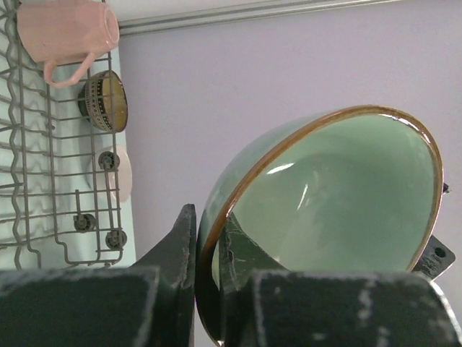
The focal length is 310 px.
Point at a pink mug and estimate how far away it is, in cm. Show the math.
Pixel: (67, 28)
Edges: (24, 47), (118, 36)
Apparent size = √((118 − 24)² + (47 − 36)²) = 95 px
Actual size ≈ 12.4 cm
Depth = focal length × actual size ÷ apparent size = 310 × 12.4 ÷ 95 = 40.5 cm
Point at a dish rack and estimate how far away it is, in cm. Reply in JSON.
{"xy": [7, 211], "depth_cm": 36.9}
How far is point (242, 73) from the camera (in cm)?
81.3
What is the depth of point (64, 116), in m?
0.51
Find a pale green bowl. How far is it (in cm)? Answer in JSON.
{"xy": [328, 189], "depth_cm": 17.2}
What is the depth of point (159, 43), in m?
0.83
